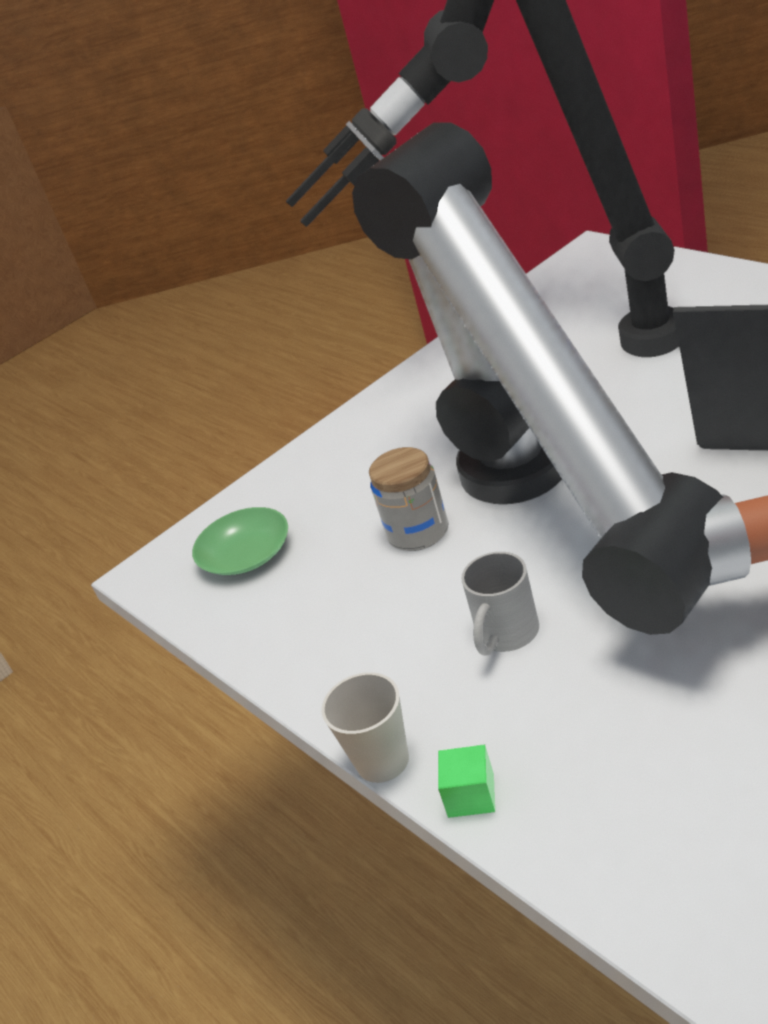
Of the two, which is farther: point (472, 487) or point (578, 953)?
point (472, 487)

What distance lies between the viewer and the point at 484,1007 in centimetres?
161.4

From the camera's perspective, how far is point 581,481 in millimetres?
1073

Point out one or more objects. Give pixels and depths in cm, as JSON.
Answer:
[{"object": "mug", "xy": [502, 611], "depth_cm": 114.7}, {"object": "cube", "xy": [466, 781], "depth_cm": 100.7}]

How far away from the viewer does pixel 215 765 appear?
2.11m

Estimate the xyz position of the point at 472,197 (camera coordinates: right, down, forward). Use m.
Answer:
(0.093, -0.330, 1.196)

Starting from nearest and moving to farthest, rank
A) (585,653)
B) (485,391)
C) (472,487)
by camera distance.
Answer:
(585,653), (485,391), (472,487)

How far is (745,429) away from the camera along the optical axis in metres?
1.31

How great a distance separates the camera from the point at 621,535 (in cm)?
102.1

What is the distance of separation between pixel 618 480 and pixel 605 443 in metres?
0.04

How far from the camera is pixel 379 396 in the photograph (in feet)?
5.39

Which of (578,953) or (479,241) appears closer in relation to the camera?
(578,953)

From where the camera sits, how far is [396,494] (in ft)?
4.25

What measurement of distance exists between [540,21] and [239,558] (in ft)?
2.36

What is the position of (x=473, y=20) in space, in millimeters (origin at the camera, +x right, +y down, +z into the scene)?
(103, -565, 1311)

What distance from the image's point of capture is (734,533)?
3.371 feet

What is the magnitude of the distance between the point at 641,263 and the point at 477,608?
56.9 cm

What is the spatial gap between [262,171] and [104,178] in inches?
19.83
